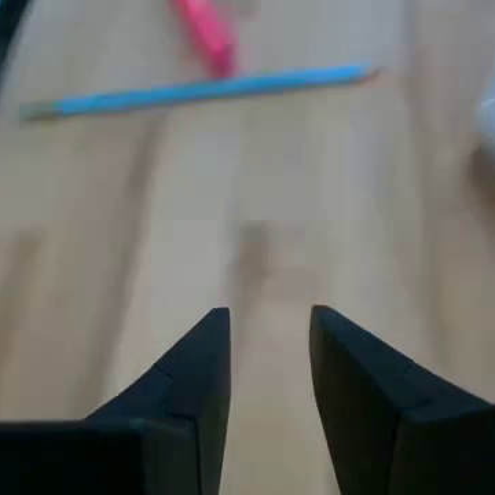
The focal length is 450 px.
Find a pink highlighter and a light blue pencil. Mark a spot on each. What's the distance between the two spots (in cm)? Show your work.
Pink highlighter: pixel (206, 25), depth ≈ 23.6 cm
Light blue pencil: pixel (224, 88), depth ≈ 23.0 cm
Gap in the image plane ≈ 3.7 cm
Depth gap = 23.6 - 23.0 = 0.6 cm
Distance = √(gap in the image plane² + depth gap²) = √(3.7² + 0.6²) = 3.7 cm
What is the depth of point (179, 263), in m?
0.196
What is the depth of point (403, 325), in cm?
18.3
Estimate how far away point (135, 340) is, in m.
0.184
